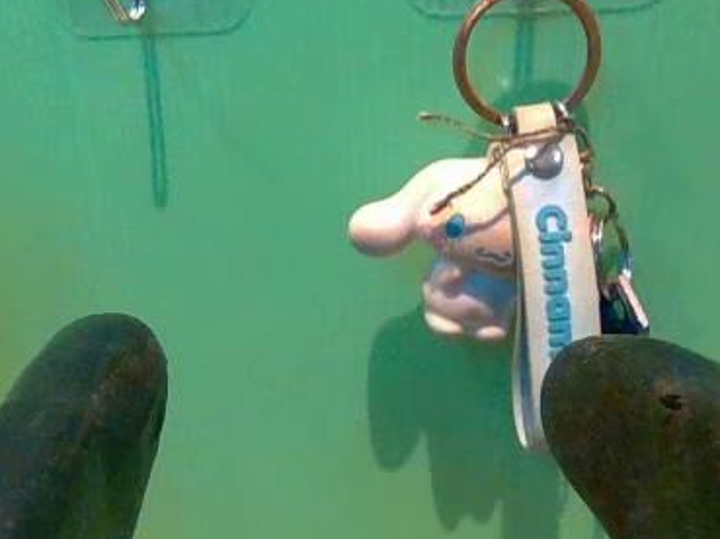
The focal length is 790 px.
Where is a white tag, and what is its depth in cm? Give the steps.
Location: (560, 307)
Opposite edges: (520, 293), (596, 287)
Size in pixels = √((596 - 520)² + (293 - 287)²) = 76 px
Real size ≈ 1.4 cm
Distance = focal length × real size / size in pixels = 790 × 1.4 / 76 = 14.6 cm
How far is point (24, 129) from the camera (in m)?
0.201
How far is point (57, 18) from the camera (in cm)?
18.4
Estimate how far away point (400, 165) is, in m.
0.167
